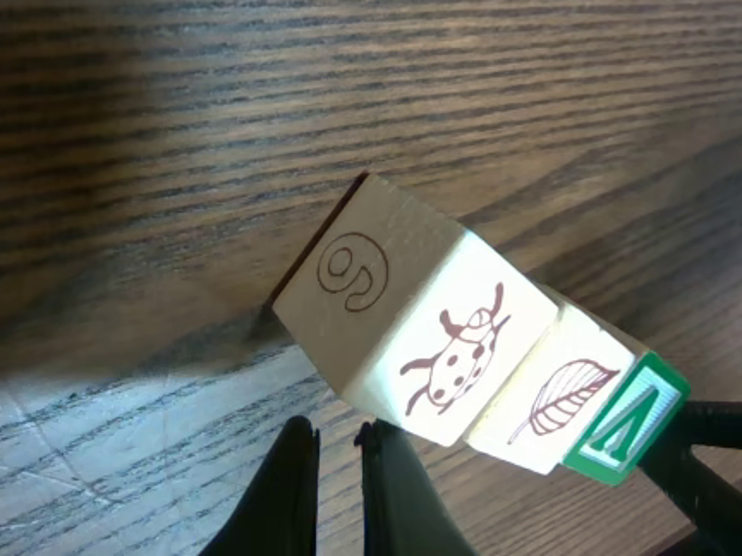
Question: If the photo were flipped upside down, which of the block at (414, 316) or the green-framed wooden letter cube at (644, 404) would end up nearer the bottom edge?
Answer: the block

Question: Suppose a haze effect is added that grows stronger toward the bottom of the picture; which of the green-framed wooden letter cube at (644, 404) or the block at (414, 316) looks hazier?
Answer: the green-framed wooden letter cube

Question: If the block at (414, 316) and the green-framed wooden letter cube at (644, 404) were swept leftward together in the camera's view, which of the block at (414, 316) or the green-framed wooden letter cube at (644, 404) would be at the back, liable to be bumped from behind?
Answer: the green-framed wooden letter cube

